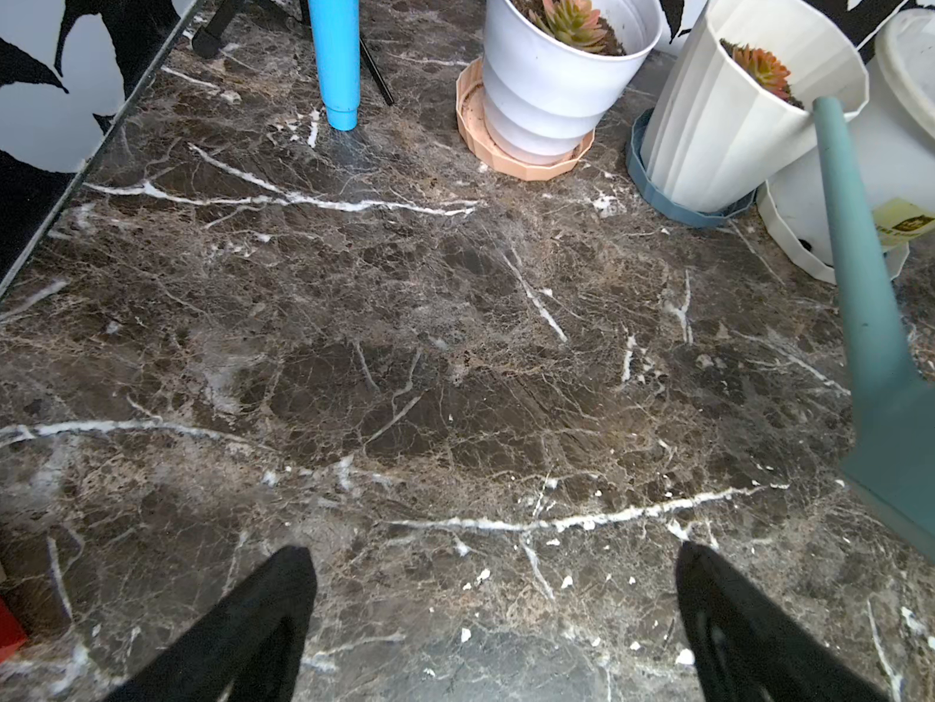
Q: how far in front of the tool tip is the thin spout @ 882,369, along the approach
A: 8.9cm
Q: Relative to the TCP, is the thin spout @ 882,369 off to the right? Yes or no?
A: Yes
